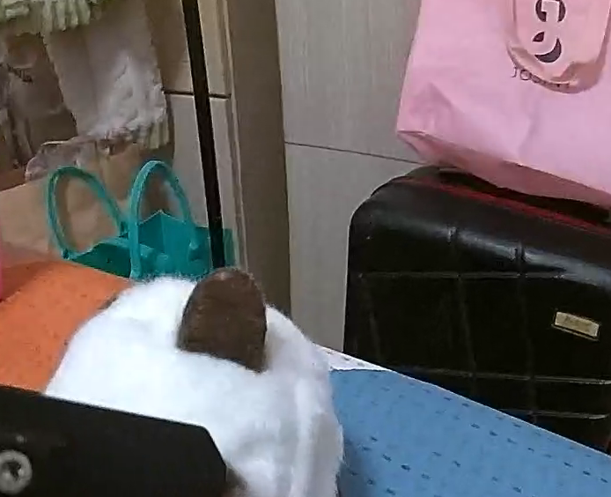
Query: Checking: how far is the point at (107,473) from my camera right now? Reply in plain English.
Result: The distance between the camera and the point at (107,473) comes out to 85 millimetres.
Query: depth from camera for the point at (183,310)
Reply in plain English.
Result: The depth of the point at (183,310) is 118 millimetres.
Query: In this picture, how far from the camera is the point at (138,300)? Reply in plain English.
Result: Seen from the camera, the point at (138,300) lies at a depth of 127 millimetres.
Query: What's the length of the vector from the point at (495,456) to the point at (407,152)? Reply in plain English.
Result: The Euclidean distance from the point at (495,456) to the point at (407,152) measures 748 millimetres.
